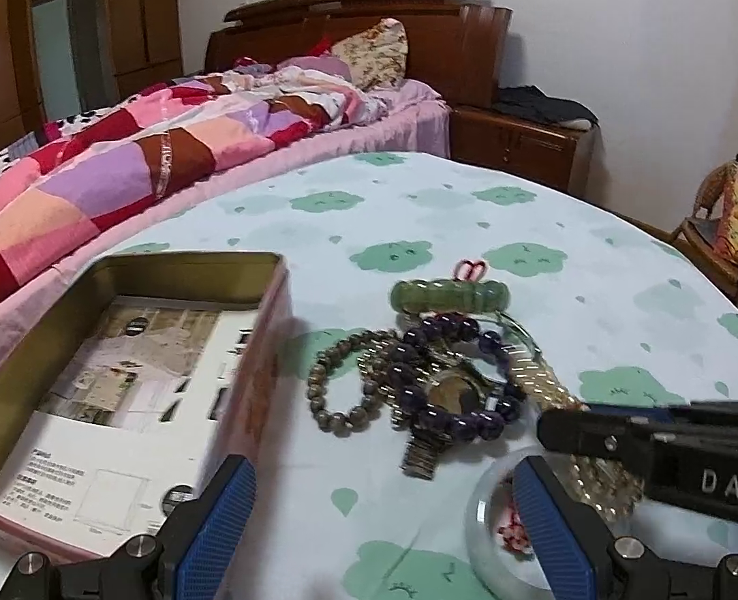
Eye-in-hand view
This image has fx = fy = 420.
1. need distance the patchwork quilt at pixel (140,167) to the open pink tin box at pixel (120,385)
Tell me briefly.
They're about 799 millimeters apart.
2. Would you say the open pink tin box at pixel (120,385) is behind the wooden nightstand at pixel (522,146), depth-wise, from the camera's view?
No.
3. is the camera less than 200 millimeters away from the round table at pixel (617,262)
No.
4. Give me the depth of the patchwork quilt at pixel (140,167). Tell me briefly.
Around 827 millimeters.
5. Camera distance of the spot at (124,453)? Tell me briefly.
Close to 178 millimeters.
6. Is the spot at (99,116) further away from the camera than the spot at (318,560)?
Yes.
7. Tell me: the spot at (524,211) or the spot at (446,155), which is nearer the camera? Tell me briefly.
Going with the spot at (524,211).
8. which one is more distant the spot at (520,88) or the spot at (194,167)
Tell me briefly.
The spot at (520,88) sits farther back.
